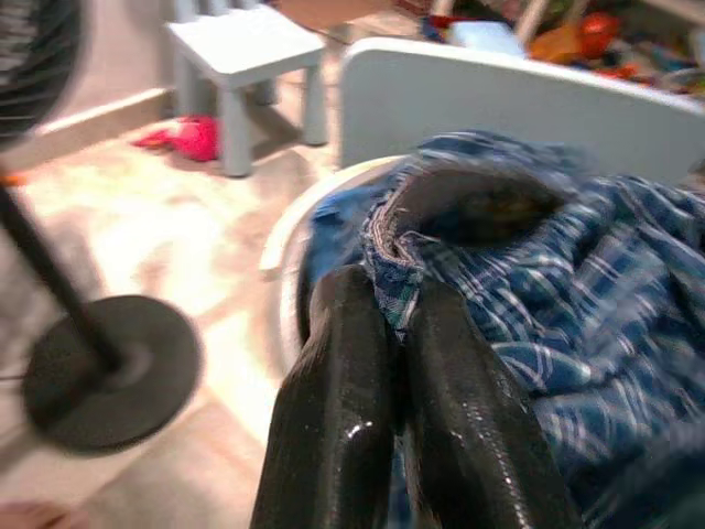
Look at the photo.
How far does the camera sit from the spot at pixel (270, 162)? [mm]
I'd estimate 1156mm.
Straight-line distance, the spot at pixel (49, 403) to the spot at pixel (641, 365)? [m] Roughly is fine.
It's about 0.91m.
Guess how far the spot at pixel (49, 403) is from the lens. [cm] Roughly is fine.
That's 78cm.
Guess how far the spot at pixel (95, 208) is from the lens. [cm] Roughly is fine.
I'd say 98cm.
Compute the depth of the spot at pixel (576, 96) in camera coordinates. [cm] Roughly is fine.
40cm from the camera.
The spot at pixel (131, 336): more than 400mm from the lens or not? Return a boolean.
True
